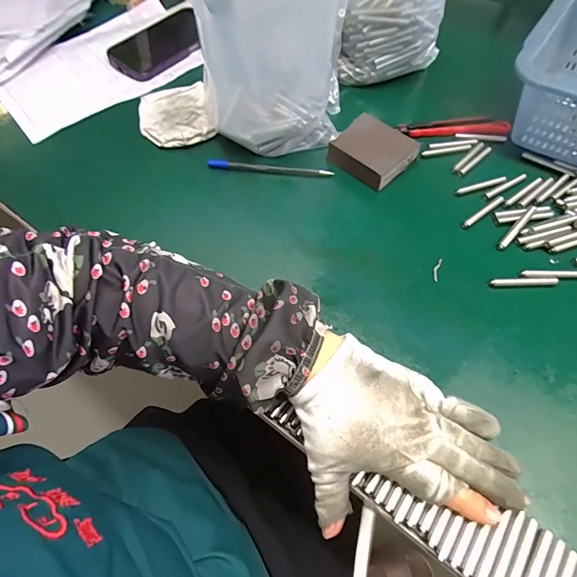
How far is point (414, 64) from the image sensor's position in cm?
50.4

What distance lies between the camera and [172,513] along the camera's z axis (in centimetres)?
33.8

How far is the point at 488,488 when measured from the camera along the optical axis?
0.240 metres

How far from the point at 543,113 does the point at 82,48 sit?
640mm

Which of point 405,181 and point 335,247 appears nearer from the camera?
point 335,247

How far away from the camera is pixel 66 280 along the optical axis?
214 mm

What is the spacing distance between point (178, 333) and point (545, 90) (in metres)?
0.416

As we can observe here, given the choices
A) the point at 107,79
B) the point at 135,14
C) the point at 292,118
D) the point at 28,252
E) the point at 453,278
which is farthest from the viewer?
the point at 135,14

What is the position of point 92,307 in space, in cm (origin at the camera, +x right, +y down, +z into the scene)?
(-11.6, 1.2, 22.2)

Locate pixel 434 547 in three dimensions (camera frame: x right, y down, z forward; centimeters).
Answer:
(9.2, 16.5, 23.7)

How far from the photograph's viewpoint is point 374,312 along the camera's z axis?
0.333 m

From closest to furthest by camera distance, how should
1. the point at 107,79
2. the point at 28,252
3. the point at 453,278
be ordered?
the point at 28,252 → the point at 453,278 → the point at 107,79

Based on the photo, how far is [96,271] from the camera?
217 mm

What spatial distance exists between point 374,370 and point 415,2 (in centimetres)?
44.8

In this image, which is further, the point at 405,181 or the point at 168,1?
the point at 168,1

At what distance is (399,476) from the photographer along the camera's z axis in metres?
0.242

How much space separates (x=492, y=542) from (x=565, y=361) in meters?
0.157

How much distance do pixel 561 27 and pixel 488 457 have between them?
47.8 cm

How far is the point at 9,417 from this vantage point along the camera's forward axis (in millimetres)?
211

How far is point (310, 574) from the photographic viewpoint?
1.157 ft

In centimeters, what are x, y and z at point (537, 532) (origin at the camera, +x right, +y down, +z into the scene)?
(16.1, 15.8, 24.1)

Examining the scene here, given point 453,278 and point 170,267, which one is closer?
point 170,267

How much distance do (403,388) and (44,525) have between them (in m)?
0.222
